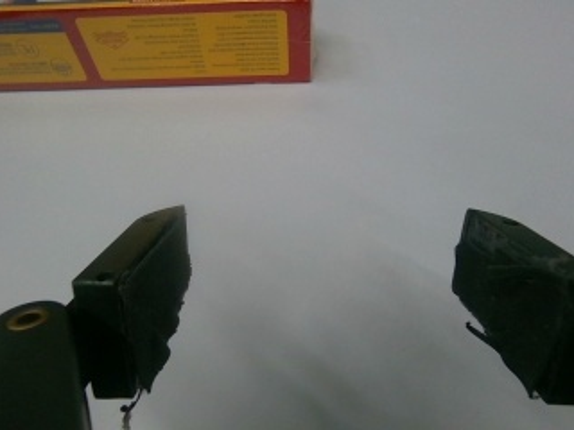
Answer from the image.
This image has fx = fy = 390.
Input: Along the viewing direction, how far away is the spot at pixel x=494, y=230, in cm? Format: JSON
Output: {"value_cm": 8.4}
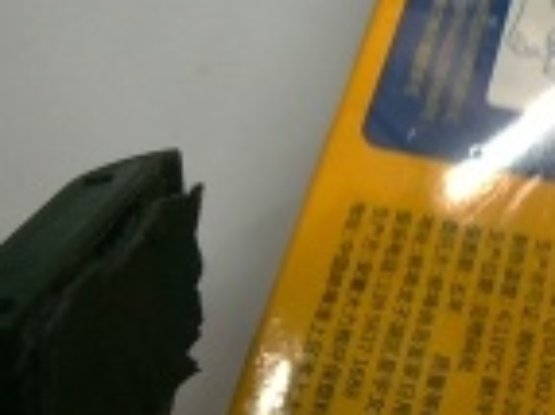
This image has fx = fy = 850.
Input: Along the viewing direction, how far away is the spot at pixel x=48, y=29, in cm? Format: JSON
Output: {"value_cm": 20.0}
